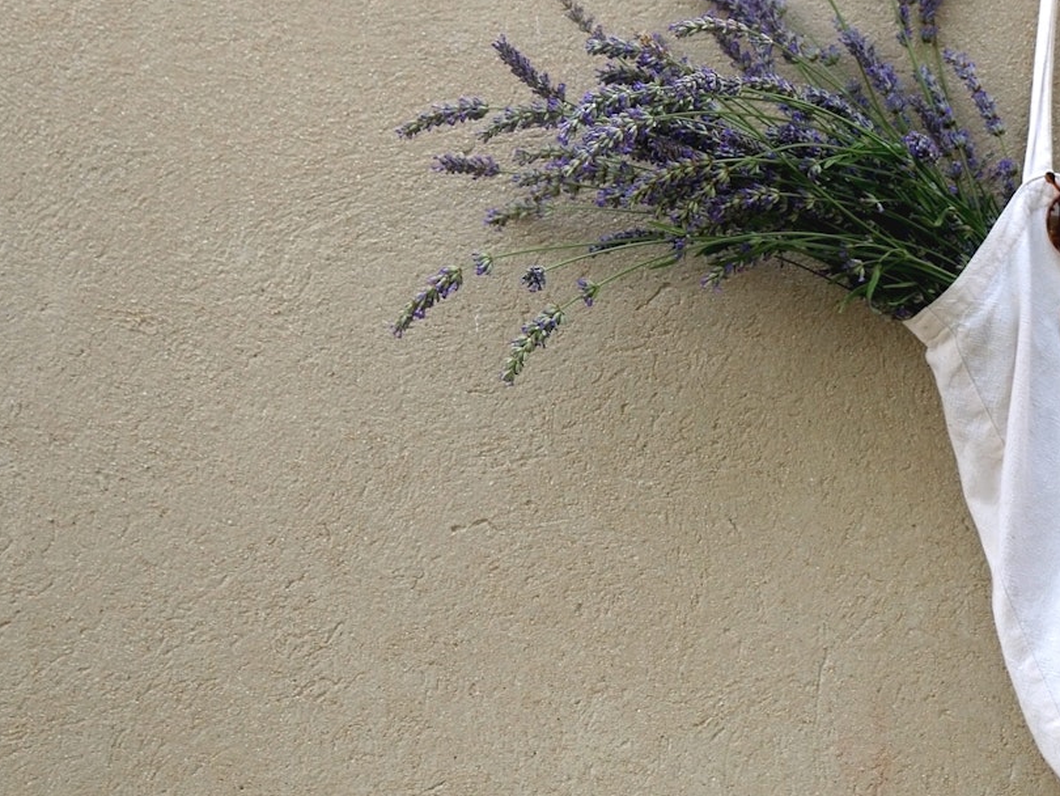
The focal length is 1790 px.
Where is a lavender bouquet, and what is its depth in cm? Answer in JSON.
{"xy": [745, 138], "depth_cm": 112.7}
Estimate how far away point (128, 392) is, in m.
1.238
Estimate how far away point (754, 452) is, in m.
1.236
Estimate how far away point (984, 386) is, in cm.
116.1
